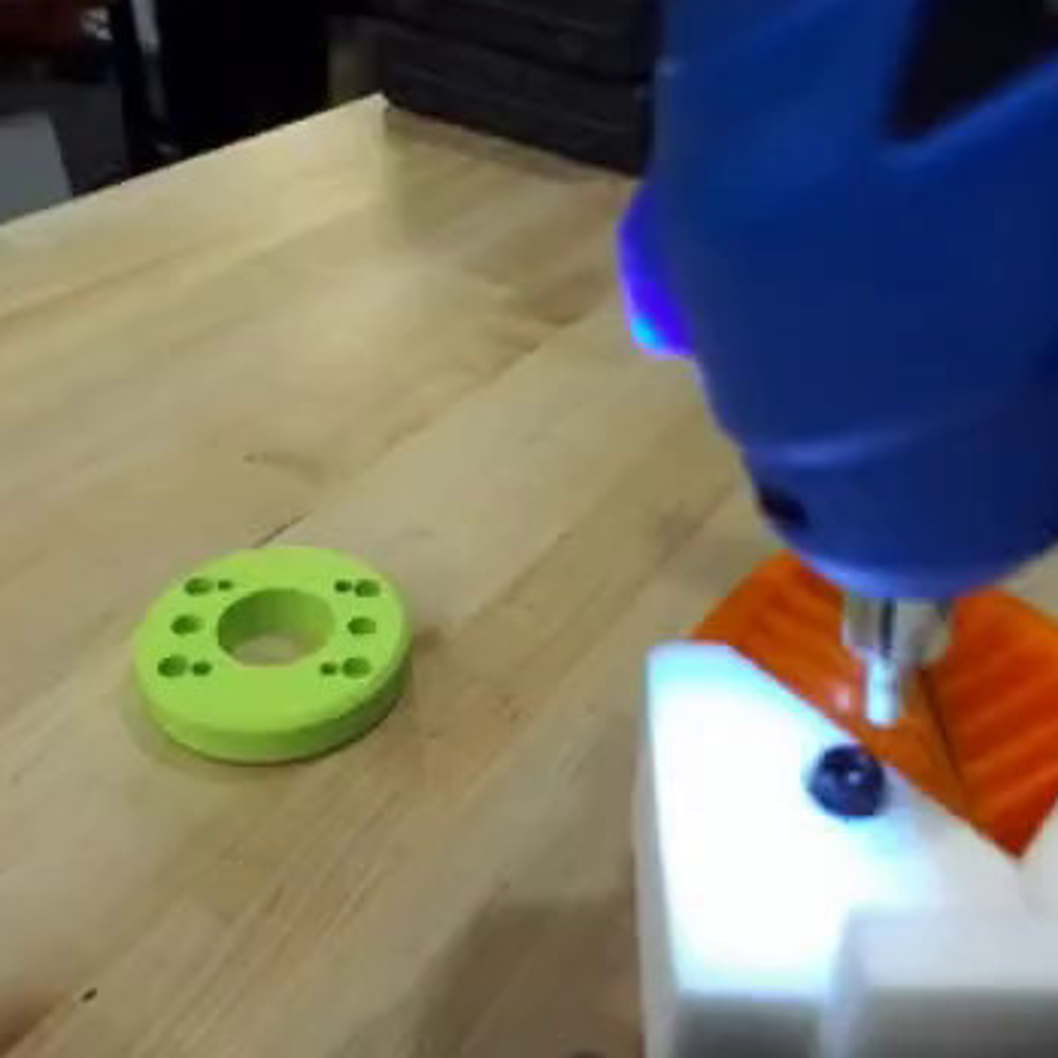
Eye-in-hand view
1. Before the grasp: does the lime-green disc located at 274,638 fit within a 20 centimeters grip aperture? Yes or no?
Yes.
